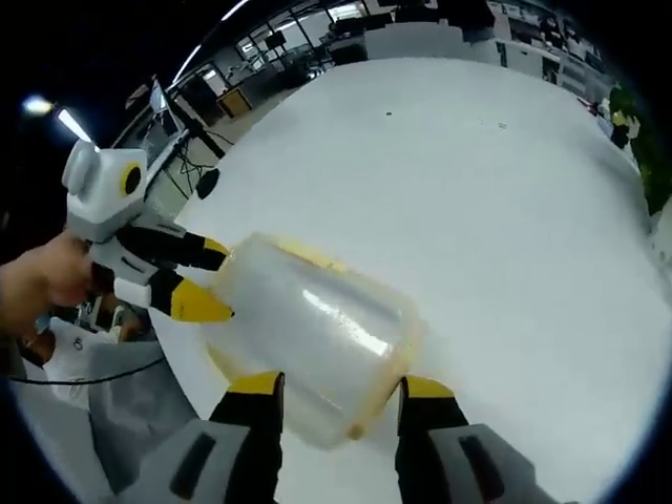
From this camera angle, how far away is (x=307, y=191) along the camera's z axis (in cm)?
30.9

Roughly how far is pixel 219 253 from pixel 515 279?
0.290 metres

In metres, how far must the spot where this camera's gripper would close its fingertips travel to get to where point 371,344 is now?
0.053

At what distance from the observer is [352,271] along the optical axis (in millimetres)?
225

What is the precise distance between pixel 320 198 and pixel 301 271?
0.378 feet

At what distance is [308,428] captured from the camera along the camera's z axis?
0.541 ft

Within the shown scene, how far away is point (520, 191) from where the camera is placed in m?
0.186

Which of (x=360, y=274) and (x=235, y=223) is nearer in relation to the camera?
(x=360, y=274)

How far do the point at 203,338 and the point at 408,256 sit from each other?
29.1 centimetres

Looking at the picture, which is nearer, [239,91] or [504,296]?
[504,296]

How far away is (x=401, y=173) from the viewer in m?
0.260

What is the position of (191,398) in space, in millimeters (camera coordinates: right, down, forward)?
(-210, 189, 227)

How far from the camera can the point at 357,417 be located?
0.510ft

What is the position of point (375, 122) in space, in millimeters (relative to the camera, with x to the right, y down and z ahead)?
(70, -268, 340)

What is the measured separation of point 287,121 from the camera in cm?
49.3

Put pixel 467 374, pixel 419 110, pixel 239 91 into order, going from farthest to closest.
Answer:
pixel 239 91, pixel 419 110, pixel 467 374

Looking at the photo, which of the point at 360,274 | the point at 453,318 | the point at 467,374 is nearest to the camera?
the point at 467,374

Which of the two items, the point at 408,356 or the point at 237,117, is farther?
the point at 237,117

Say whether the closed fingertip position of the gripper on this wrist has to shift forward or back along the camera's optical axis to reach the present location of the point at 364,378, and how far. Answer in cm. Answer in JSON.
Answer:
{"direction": "forward", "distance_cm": 3.8}

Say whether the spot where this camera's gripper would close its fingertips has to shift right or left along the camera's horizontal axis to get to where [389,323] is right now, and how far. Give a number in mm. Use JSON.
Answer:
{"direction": "right", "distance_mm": 33}

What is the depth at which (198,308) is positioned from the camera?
0.129m

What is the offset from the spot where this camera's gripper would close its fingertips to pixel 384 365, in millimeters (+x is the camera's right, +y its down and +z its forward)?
(28, 25, 39)

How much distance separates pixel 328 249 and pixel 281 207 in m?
0.121

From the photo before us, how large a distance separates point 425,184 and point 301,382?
25.3 cm

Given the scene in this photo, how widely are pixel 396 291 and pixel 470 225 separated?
4.20 inches

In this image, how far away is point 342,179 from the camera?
0.294m

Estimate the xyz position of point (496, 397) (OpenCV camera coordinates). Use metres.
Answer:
(0.131, 0.107, 0.123)
